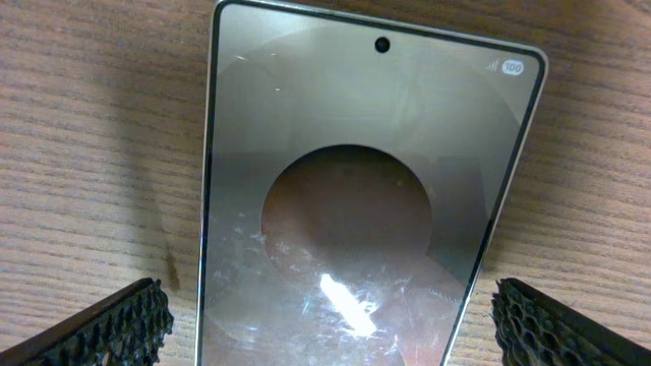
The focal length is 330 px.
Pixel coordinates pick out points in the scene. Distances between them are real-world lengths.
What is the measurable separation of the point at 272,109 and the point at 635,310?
133 millimetres

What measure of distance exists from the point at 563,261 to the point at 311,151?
8.6 cm

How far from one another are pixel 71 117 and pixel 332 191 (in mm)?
71

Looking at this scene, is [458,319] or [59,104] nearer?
[59,104]

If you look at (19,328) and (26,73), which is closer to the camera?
(26,73)

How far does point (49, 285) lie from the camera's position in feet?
0.328

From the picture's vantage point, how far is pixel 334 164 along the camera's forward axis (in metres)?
0.089

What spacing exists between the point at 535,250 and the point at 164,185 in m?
0.111

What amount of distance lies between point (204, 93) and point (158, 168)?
0.025m

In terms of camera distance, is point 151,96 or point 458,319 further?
point 458,319

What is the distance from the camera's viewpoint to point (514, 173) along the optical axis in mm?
93

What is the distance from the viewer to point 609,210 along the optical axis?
97 millimetres

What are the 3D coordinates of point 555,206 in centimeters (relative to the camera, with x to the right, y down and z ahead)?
(6.7, 0.7, 9.6)

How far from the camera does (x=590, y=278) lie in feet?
0.342

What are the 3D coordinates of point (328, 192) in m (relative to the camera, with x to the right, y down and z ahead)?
(0.000, 0.003, 0.092)

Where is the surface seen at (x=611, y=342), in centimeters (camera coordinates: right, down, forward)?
(5.2, 2.9, 6.0)

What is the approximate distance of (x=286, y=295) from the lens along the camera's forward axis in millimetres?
102

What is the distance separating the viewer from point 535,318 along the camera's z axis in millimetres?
75

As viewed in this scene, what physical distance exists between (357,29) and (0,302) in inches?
5.22

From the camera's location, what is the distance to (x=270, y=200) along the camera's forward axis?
92mm

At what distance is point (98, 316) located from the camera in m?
0.071
